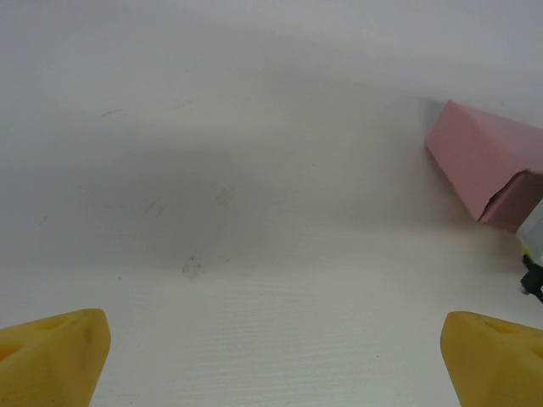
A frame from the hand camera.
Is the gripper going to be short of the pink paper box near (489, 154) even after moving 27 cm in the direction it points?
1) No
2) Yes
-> 1
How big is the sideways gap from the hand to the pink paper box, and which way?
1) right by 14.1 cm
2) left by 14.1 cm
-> 1
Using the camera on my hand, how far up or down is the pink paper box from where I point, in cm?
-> Up by 0.5 cm.
